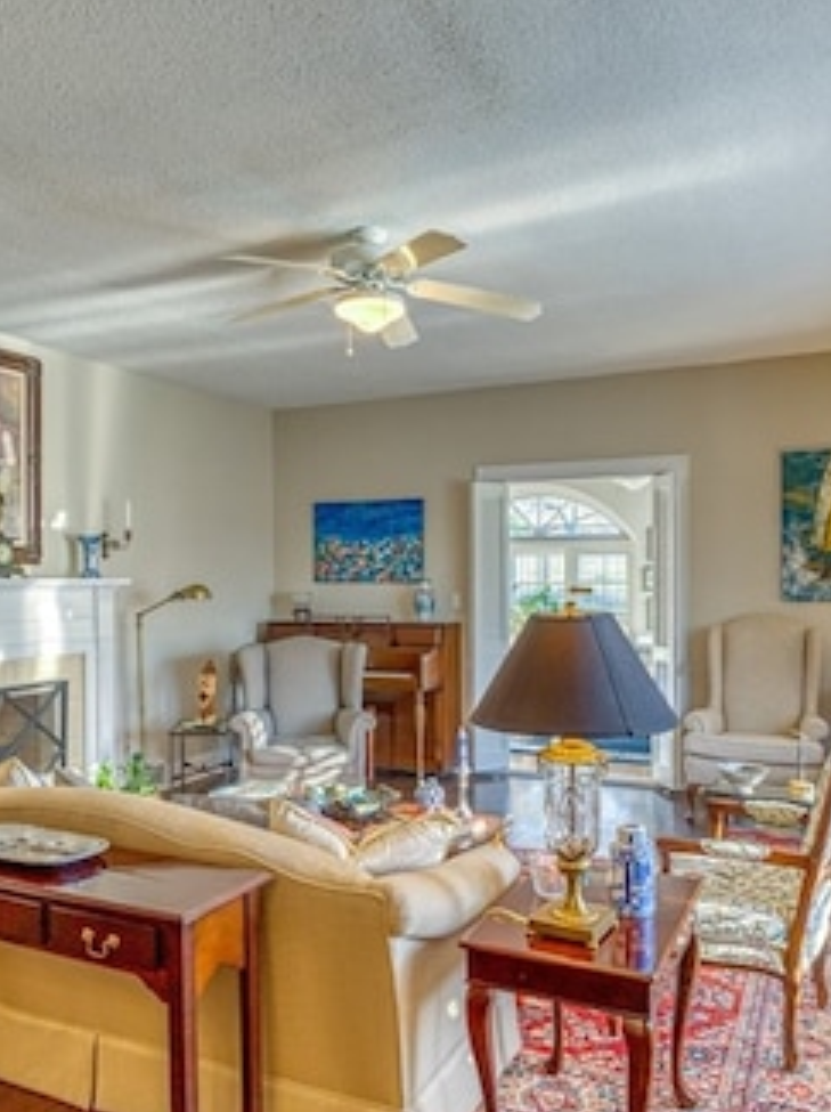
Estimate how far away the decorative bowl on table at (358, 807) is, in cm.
401.6
